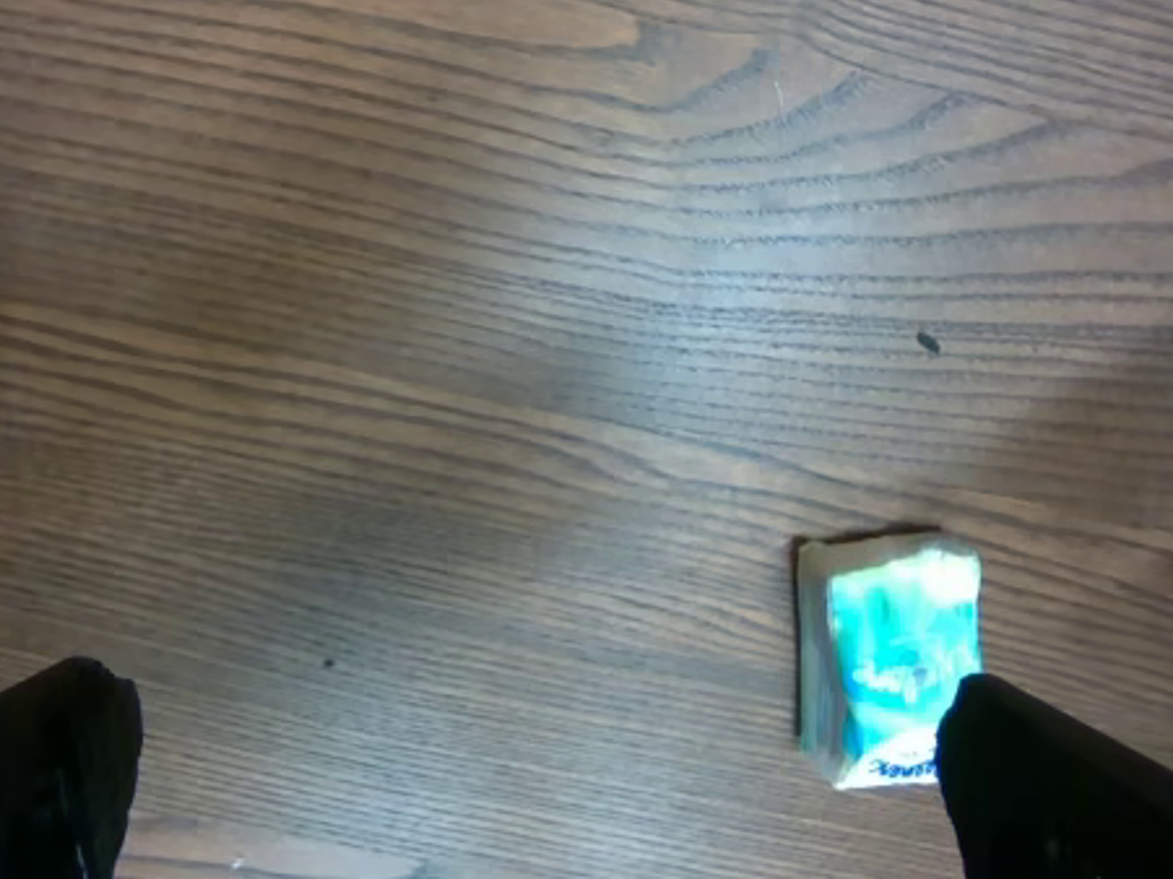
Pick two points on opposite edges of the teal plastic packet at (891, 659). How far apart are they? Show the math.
Physical span ≈ 5.1 cm
Edge pixels: (801, 662), (978, 658)
Span in the image = sqrt((978 - 801)^2 + (662 - 658)^2) = 177 px
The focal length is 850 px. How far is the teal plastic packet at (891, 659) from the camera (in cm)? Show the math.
Depth = focal length * physical span / span in the image = 850 * 5.1 / 177 = 24.5 cm
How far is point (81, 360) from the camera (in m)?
0.26
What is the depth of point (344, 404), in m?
0.27
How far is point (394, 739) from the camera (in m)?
0.28
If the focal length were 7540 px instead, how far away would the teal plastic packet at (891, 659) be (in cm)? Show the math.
Depth = focal length * physical span / span in the image = 7540 * 5.1 / 177 = 217.3 cm
